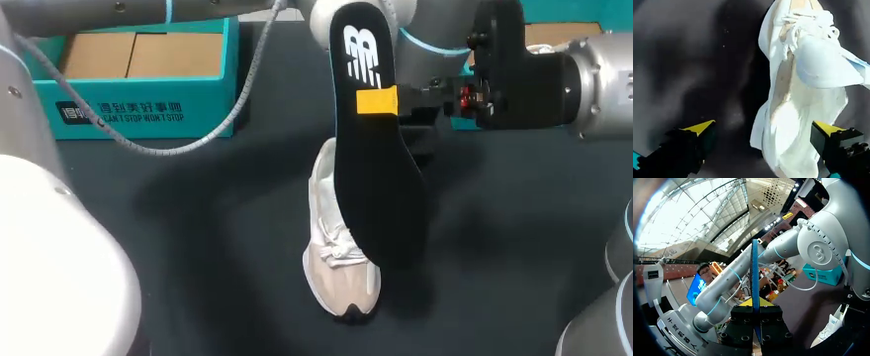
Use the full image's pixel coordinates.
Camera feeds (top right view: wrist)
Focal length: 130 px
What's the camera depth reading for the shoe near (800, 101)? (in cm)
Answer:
18.5 centimeters
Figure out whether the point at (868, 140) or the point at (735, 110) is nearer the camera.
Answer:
the point at (735, 110)
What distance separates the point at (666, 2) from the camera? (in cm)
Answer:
17.6 centimeters
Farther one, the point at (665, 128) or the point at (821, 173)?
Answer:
the point at (821, 173)
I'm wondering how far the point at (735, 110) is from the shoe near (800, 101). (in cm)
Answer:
10.4 centimeters
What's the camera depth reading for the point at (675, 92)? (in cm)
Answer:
20.1 centimeters
